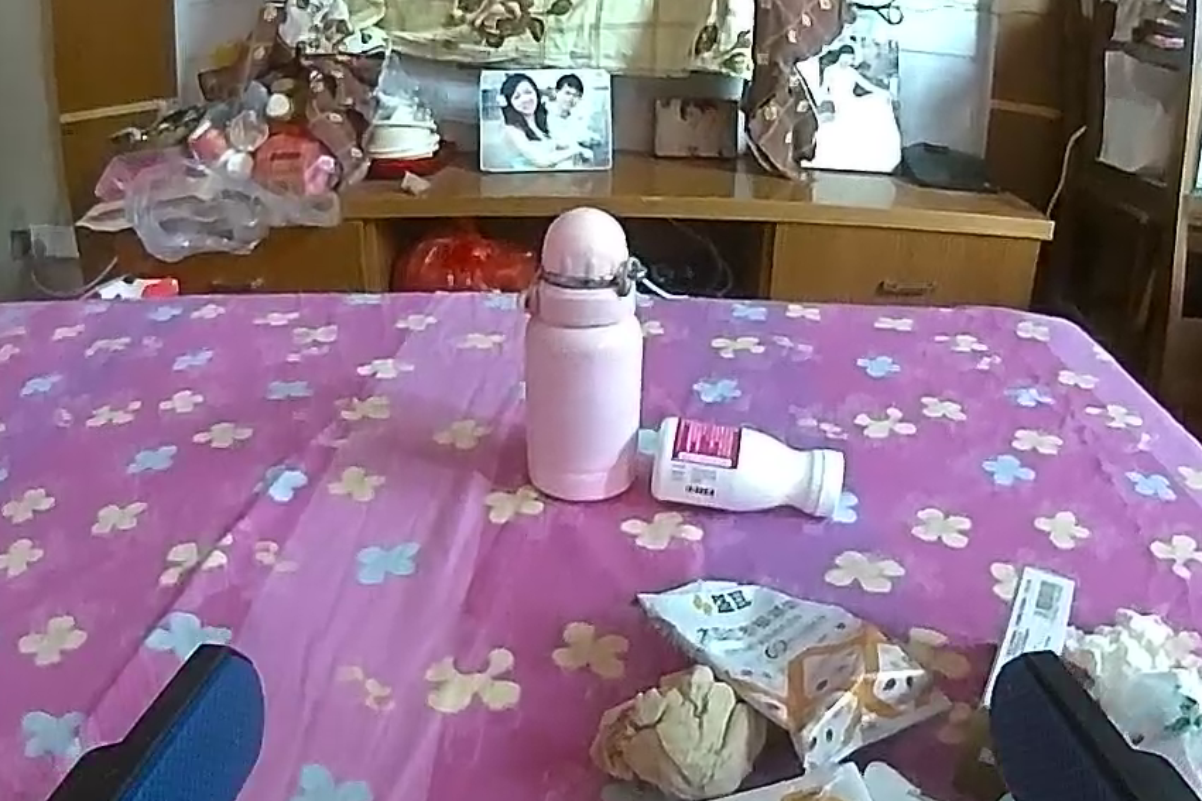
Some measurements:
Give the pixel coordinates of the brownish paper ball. x=682, y=733
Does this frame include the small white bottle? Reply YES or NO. YES
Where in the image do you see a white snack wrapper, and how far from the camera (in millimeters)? x=781, y=646, 375 millimeters
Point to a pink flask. x=586, y=377
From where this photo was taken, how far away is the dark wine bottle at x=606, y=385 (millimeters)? no dark wine bottle visible
